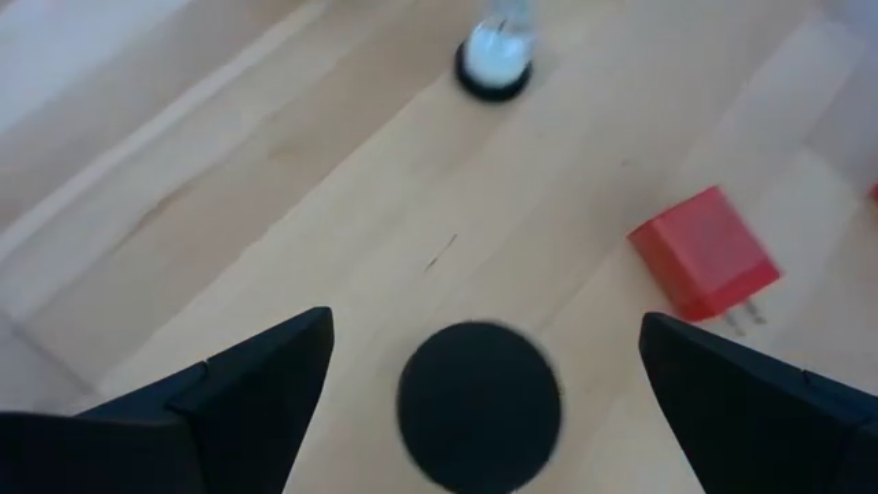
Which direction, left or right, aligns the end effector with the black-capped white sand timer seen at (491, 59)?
To reach the black-capped white sand timer seen at (491, 59), the hand has to go right.
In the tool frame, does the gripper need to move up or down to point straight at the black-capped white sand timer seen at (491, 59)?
For pointing at the black-capped white sand timer seen at (491, 59), the required vertical shift in the end effector's frame is up.
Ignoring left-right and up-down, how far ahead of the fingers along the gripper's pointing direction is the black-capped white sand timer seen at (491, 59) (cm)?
The forward offset of the black-capped white sand timer seen at (491, 59) from the gripper's fingertips along the gripper's pointing direction is 16.8 cm.
